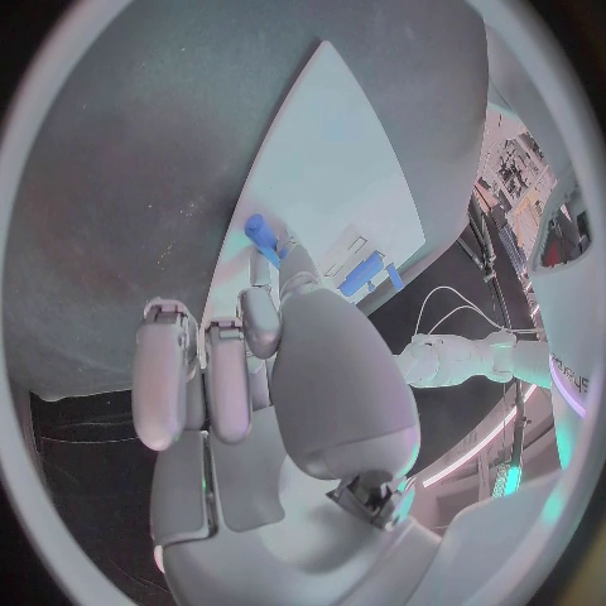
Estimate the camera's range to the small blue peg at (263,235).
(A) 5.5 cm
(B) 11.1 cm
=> B
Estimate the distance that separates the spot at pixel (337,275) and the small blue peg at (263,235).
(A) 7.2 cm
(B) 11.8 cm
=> B
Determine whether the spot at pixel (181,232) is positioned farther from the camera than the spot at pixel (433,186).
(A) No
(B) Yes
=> A
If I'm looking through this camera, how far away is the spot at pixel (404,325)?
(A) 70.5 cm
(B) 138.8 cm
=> A
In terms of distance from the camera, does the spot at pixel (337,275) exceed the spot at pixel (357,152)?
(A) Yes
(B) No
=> A
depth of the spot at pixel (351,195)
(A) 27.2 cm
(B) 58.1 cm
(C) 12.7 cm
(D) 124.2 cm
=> C
